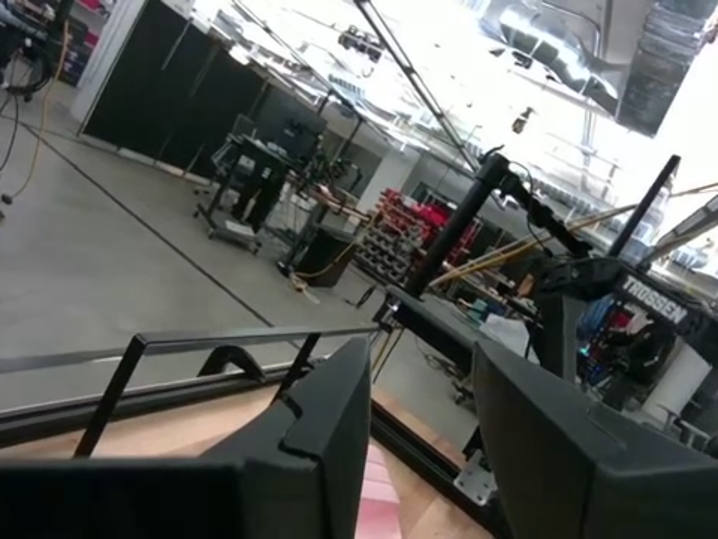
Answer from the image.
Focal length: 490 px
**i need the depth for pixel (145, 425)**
It's 19.1in away.

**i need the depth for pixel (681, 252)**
It's 174.4in away.

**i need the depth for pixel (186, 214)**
It's 184.7in away.

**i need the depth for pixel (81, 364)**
It's 76.4in away.

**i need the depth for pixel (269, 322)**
It's 130.7in away.

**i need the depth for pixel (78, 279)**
It's 100.1in away.

